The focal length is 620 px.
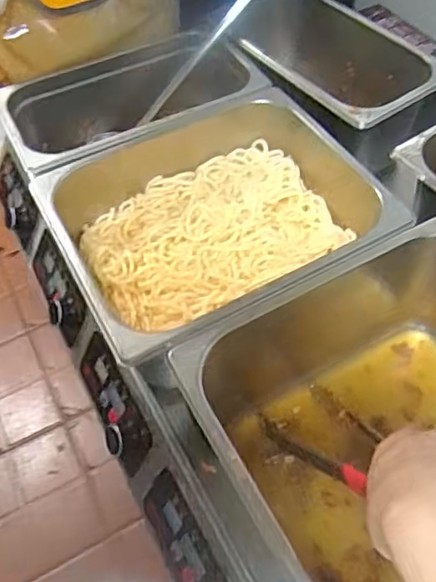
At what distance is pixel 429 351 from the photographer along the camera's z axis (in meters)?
0.689

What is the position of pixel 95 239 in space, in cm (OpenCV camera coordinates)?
(-14.1, -6.1, 71.5)

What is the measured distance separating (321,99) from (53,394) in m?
1.199

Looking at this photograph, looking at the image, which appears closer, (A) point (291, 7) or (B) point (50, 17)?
(B) point (50, 17)

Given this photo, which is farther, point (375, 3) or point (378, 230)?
point (375, 3)

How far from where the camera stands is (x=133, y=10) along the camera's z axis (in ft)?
2.692

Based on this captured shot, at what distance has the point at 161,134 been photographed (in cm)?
71.8

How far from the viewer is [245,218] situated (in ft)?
2.344

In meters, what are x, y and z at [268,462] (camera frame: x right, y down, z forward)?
(0.049, 0.162, 0.626)

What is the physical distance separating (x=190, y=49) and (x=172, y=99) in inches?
2.89

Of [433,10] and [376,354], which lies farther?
[433,10]

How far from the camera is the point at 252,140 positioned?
0.760 meters

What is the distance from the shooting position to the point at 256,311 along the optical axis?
1.813ft

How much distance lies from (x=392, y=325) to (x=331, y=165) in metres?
0.198

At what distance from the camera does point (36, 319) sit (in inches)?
71.51

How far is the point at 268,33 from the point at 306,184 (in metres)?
0.343

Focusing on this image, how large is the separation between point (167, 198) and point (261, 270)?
0.157m

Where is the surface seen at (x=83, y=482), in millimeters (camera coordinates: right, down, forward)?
(-316, 442, 1530)

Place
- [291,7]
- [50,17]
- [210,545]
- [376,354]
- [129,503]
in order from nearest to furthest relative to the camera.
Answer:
[210,545] → [376,354] → [50,17] → [291,7] → [129,503]

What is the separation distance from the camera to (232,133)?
0.746m

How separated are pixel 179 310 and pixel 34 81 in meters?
0.386

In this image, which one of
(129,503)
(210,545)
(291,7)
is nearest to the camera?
(210,545)

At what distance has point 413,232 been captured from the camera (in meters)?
0.607
